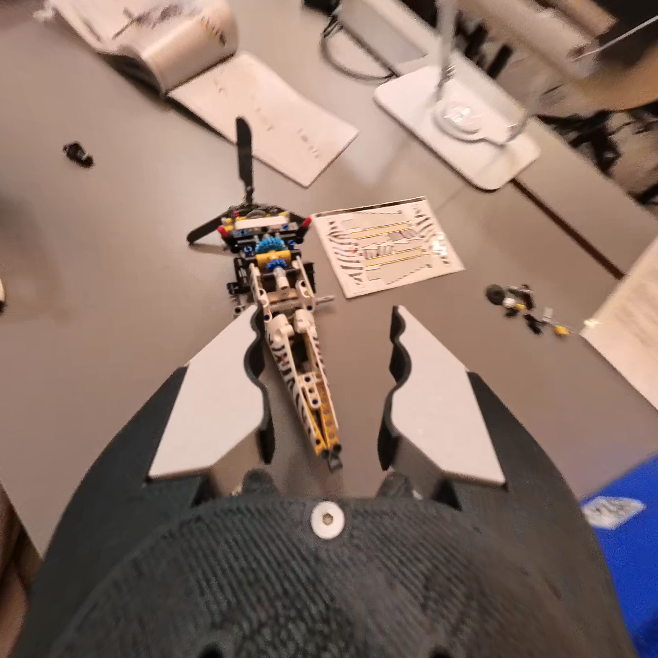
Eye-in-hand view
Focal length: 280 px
Which is closest to the camera between the point at (456, 452) and the point at (135, 101)?

point at (456, 452)

how far away is the point at (583, 479) from the camera in this shot
(Unit: millimetres)

243

Of the point at (175, 12) and the point at (650, 79), which lies nearer to the camera?

point at (650, 79)

I'd like to know the distance between the point at (596, 347) and the point at (135, 101). (Unit: millimetres)

571

Compute the depth of the point at (596, 347) in camera coordinates. (Unit: millimetres)

301

